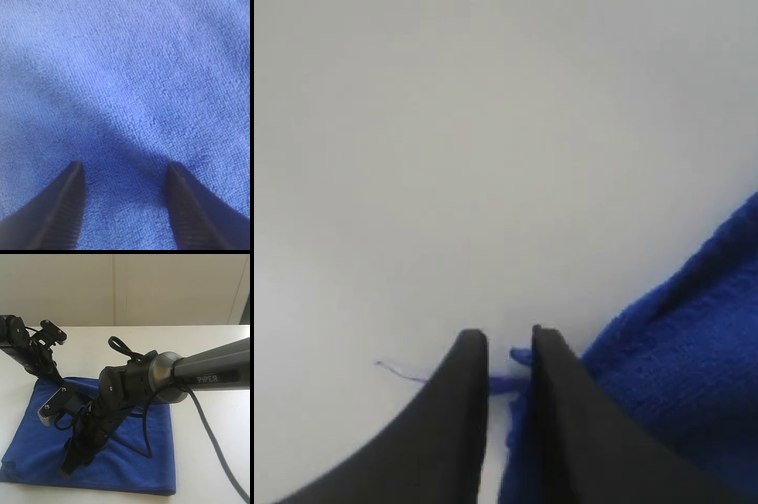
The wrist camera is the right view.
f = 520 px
What move in the plane perpendicular to the gripper's axis makes the tool tip face the towel located at <735, 345> head-on (inches)?
right 1.9 inches, then up 0.4 inches
What is the depth value of the towel located at <735, 345> (inches)?
4.3 inches
